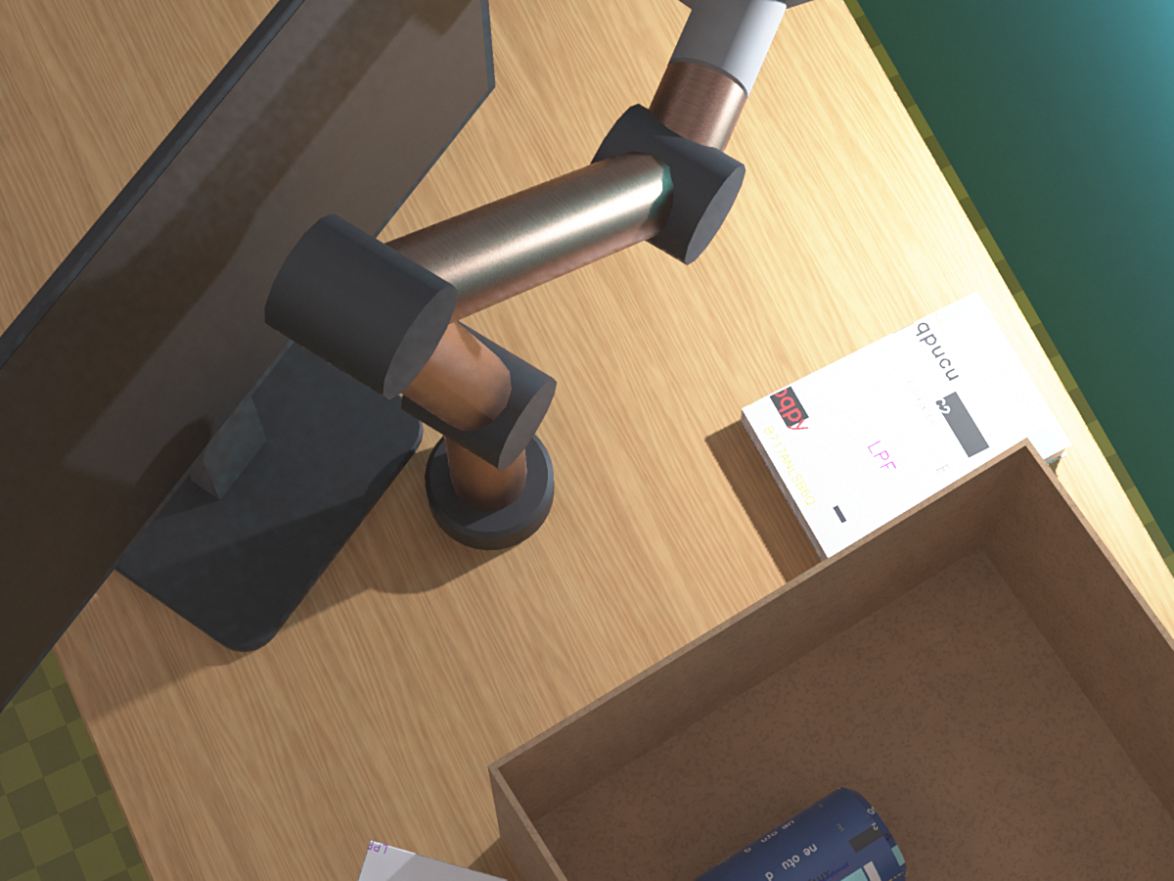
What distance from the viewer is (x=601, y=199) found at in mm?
1548

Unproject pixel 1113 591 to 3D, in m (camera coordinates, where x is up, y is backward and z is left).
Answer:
(-0.095, -1.714, -0.333)

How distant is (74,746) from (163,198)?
1224 mm

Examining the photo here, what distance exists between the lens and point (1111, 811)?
73.15 inches

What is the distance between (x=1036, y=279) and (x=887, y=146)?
28.60 inches

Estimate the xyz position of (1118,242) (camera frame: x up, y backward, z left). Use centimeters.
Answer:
(17.9, -245.8, -48.2)

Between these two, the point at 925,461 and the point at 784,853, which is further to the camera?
the point at 925,461

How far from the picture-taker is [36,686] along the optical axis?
8.657ft

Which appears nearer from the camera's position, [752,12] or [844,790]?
[752,12]

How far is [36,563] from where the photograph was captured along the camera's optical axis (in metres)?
1.655

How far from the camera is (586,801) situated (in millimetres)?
1862

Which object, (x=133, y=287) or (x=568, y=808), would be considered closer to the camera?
(x=133, y=287)

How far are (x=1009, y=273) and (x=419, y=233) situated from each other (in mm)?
1426

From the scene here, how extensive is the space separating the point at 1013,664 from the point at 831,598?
184mm

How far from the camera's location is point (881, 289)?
1991mm

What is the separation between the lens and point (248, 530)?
6.303ft

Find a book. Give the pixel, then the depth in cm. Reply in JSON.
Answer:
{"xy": [898, 423], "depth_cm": 193.1}

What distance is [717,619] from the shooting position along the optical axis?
190.8cm
